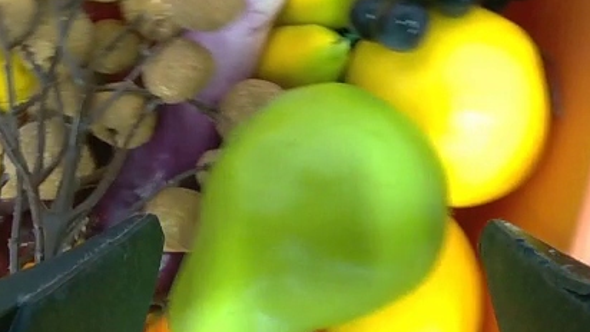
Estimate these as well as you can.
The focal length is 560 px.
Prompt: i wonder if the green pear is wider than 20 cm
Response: no

